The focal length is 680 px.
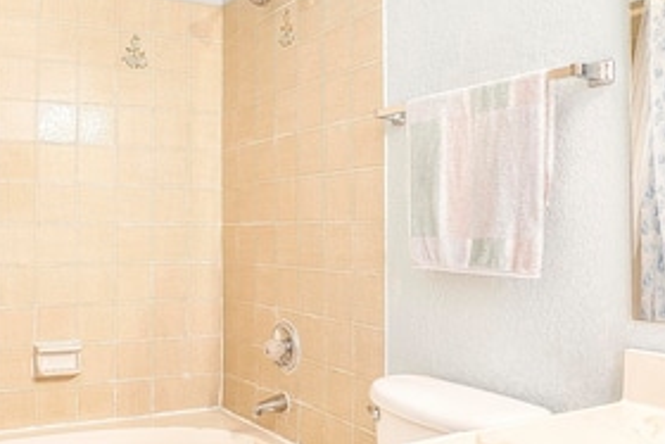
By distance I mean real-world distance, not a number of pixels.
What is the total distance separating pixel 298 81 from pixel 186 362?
1.18 metres

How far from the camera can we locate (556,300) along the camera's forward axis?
1.46 meters

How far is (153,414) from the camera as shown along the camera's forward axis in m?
2.55

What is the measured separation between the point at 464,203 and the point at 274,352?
0.97m

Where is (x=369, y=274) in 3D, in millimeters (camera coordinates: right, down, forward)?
(90, 149, 1953)

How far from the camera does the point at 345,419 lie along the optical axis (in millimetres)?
2028

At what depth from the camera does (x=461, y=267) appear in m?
1.56

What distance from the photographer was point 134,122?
254cm

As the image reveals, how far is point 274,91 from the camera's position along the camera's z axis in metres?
2.40

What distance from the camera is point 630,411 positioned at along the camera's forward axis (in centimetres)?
124

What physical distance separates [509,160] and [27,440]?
179 cm

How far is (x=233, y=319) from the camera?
2.64 m

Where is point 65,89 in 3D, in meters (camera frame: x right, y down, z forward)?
(-1.00, -0.50, 2.40)

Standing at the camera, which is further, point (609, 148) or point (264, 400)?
point (264, 400)

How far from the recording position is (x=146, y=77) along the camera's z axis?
8.44ft

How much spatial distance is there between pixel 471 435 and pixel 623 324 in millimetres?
436

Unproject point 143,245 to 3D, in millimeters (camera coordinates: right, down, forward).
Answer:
(-745, 94, 2554)

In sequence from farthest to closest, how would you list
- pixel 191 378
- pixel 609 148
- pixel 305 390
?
1. pixel 191 378
2. pixel 305 390
3. pixel 609 148

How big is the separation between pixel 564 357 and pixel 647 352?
0.17 metres

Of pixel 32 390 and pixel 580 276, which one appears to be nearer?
pixel 580 276

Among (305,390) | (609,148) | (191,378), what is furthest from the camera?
(191,378)

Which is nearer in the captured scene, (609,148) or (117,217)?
(609,148)

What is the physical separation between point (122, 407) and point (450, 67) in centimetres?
171
